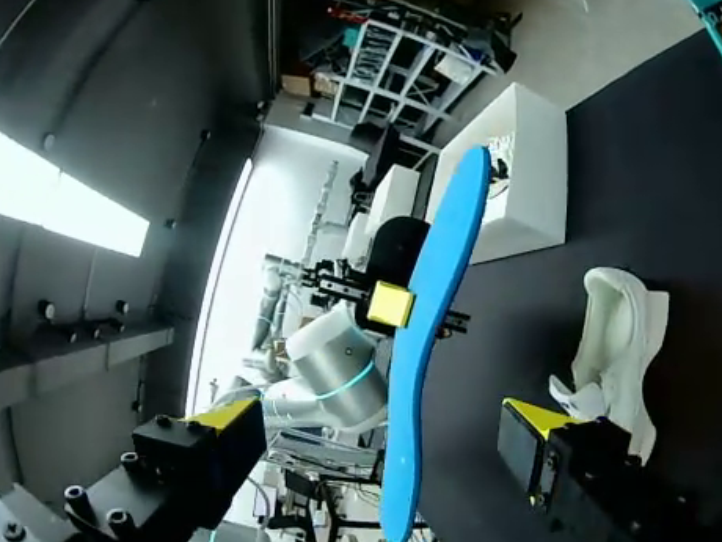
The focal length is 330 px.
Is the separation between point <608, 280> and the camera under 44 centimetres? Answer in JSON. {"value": true}
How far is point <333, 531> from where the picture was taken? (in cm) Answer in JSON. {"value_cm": 142.3}
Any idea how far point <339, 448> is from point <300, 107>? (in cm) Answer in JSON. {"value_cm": 481.3}
